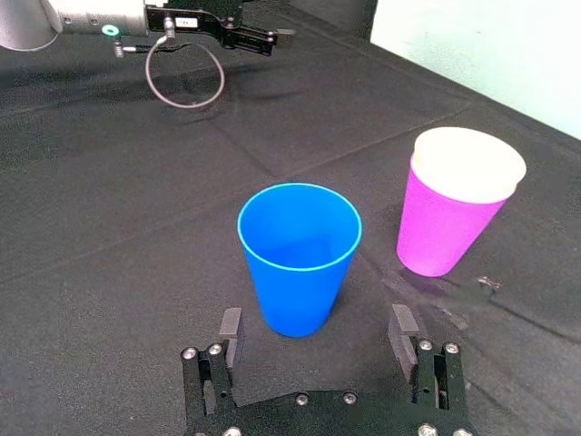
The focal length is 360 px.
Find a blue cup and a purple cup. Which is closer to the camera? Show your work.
Blue cup: at (300, 229), depth: about 23.0 cm
Purple cup: at (465, 172), depth: about 20.8 cm
Depths: 20.8 < 23.0
Closer to the camera: purple cup
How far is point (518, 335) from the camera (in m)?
0.233
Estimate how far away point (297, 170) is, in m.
0.354
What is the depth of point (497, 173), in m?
0.206
